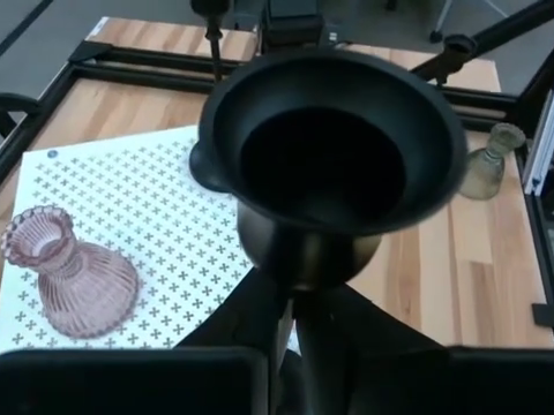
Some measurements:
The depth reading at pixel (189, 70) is sixty-five centimetres.
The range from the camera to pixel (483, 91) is sixty-two centimetres.
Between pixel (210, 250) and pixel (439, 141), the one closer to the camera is pixel (439, 141).
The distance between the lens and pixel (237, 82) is seven centimetres.
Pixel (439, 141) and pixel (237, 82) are four centimetres apart.
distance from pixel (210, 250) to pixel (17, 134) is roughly forty-six centimetres
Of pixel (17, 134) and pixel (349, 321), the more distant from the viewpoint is pixel (17, 134).
